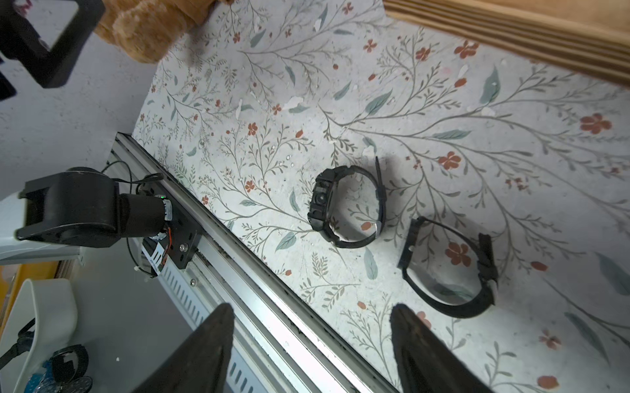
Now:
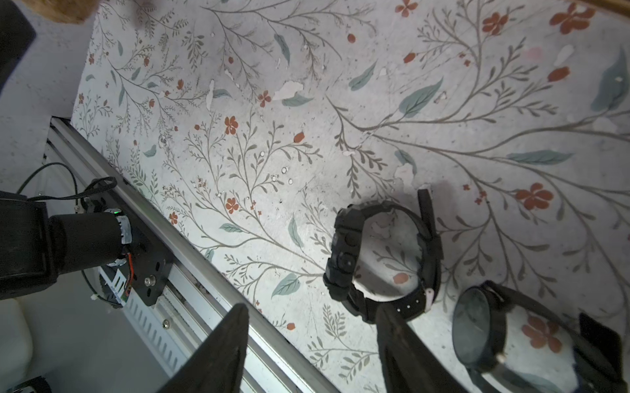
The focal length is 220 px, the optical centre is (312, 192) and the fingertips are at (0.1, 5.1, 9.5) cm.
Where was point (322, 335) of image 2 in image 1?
[311, 276]
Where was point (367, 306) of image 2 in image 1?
[338, 239]
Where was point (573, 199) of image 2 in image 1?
[473, 160]
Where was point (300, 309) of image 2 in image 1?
[295, 258]
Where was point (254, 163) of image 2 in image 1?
[267, 154]
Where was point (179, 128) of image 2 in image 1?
[215, 133]
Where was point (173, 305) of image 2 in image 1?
[199, 268]
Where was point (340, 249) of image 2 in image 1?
[316, 191]
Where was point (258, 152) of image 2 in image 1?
[270, 146]
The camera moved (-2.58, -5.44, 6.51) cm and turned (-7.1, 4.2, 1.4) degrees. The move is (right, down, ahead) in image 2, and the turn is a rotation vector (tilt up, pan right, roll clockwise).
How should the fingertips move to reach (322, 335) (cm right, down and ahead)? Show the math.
Match in image 1: (311, 276)
Lens distortion: small
With the camera's turn undone = (311, 276) rotated by (7.1, -4.2, -1.4) degrees = (297, 246)
Disparity in y = 246 - 335 = -89 px
Pixels from centre = 246 - 192 = 54 px
Depth = (focal length * move down - pixels from centre * move ahead) / disparity = (220 * (-5.44) - 54 * 6.51) / (-89) = (-1196.8 - 351.54) / (-89) = -1548.34 / (-89) = 17.4 cm
Right of the camera ~ 0.8 cm
Down from the camera ~ 10.6 cm
Offset = (right, down, depth) - fingertips = (0.8, 10.6, 17.4) - (0.1, 5.1, 9.5) = (0.7, 5.5, 7.9) cm
If I closed now, would that point be between the fingertips? no
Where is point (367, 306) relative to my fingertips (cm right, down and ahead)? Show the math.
Match in image 1: (338, 239)
Lens distortion: small
With the camera's turn undone = (338, 239) rotated by (7.1, -4.2, -1.4) degrees = (322, 210)
Disparity in y = 210 - 306 = -96 px
Pixels from centre = 210 - 192 = 18 px
Depth = (focal length * move down - pixels from centre * move ahead) / disparity = (220 * (-5.44) - 18 * 6.51) / (-96) = (-1196.8 - 117.18) / (-96) = -1313.98 / (-96) = 13.7 cm
Right of the camera ~ 3.4 cm
Down from the camera ~ 6.6 cm
Offset = (right, down, depth) - fingertips = (3.4, 6.6, 13.7) - (0.1, 5.1, 9.5) = (3.3, 1.5, 4.2) cm
If I closed now, would that point be between the fingertips? no
